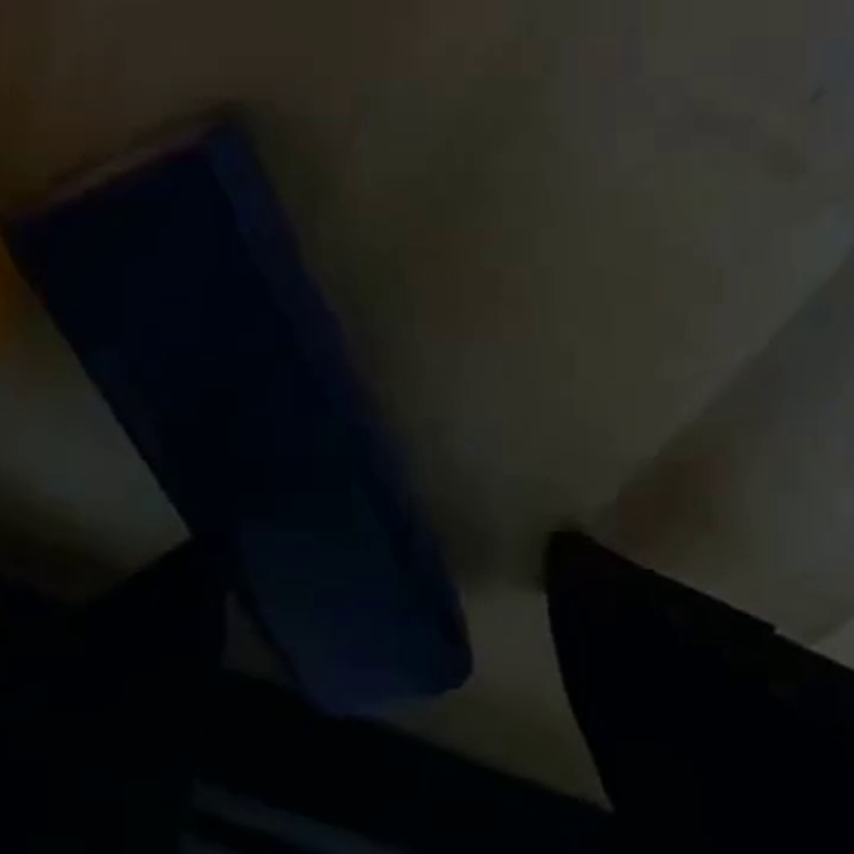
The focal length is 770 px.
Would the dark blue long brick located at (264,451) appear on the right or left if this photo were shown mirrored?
right
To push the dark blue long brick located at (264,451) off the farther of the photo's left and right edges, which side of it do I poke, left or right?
left
